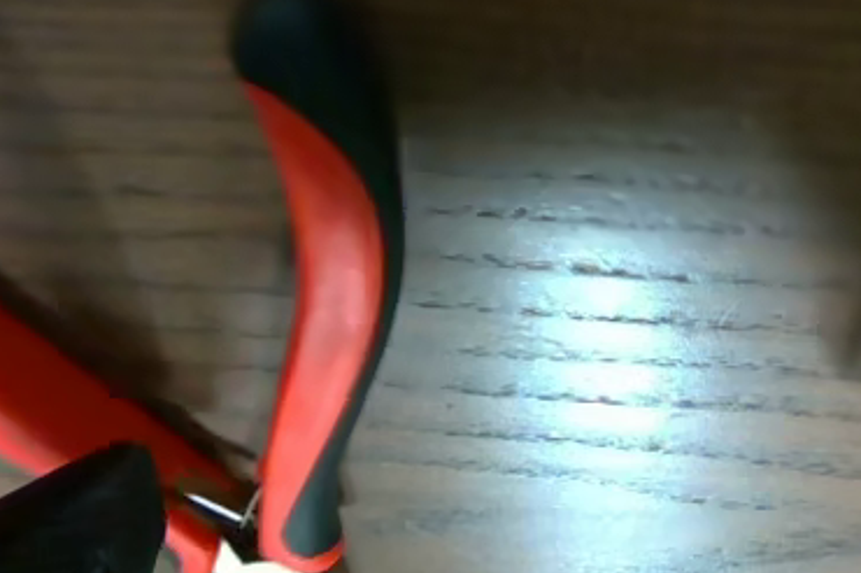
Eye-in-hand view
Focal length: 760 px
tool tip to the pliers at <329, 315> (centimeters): 3.2
